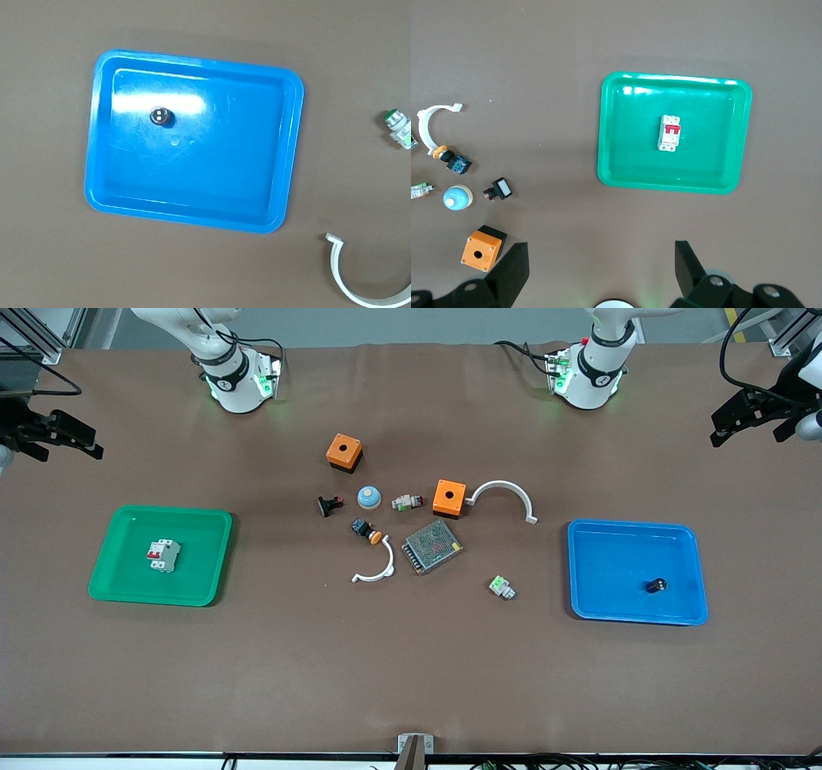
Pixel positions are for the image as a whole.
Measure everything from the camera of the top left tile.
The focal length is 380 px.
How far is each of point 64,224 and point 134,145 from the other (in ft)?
0.613

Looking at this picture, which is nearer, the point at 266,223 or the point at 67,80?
the point at 266,223

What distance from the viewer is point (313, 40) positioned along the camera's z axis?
0.621 meters

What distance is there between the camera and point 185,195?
64.3cm

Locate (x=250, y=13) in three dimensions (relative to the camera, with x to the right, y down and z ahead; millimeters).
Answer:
(73, -223, 627)

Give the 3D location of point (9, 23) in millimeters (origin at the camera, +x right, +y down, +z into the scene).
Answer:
(-325, -214, 655)

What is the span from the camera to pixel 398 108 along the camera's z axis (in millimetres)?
614

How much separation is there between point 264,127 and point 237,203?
0.135m

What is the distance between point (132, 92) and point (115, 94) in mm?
30

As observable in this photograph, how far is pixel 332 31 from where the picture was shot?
61.8cm

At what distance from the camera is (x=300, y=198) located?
24.81 inches

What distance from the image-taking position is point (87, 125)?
2.139 feet

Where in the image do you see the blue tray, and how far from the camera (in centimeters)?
[282,147], 61.3 centimeters

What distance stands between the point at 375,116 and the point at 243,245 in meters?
0.304

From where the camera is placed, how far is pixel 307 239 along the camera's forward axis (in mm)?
631

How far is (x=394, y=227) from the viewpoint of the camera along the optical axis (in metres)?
0.620

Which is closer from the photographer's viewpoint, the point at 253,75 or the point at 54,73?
the point at 253,75
